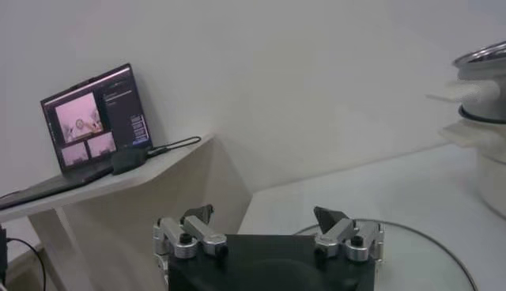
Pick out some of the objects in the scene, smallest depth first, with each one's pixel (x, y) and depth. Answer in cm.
1. white cooking pot: [480, 88], 30.4 cm
2. glass pot lid: [491, 54], 38.4 cm
3. black laptop: [94, 119], 77.7 cm

